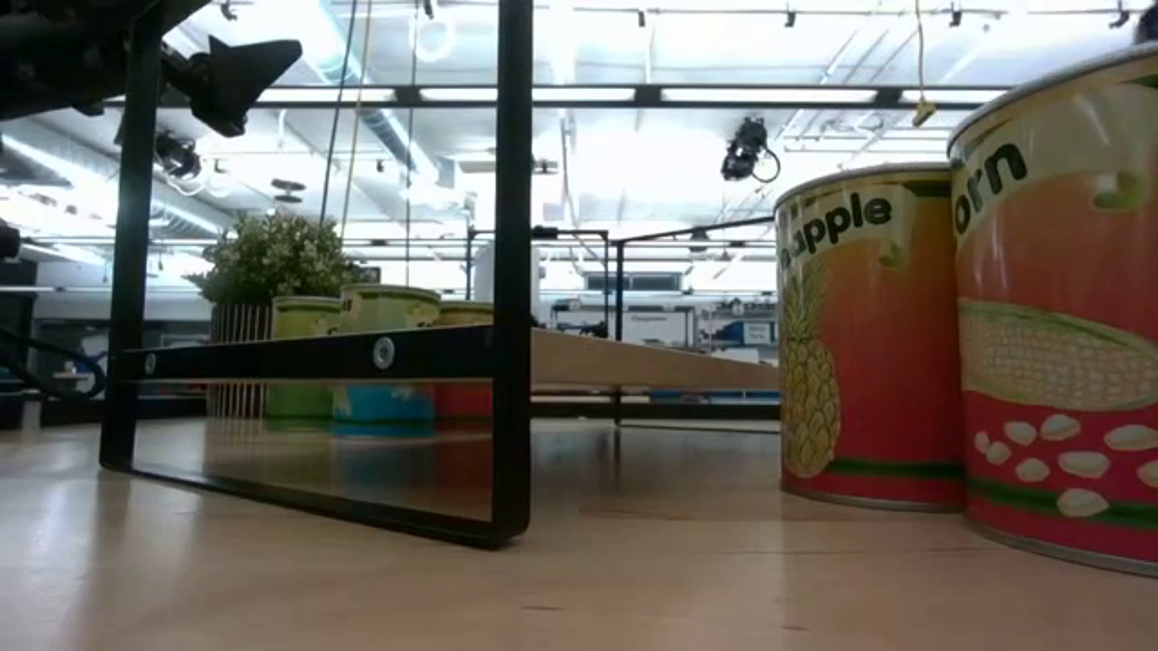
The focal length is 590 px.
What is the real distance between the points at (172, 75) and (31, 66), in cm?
7.4
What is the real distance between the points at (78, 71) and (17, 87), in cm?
4.2
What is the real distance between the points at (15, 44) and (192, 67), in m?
0.094
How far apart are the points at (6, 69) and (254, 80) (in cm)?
13.6
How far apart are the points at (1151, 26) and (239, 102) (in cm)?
50.6
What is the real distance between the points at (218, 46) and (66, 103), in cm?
10.4
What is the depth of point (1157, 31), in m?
0.190
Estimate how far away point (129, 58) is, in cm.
39.0
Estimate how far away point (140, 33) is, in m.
0.376
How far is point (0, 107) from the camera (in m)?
0.383
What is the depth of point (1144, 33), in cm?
20.3
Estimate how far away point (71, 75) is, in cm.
37.1
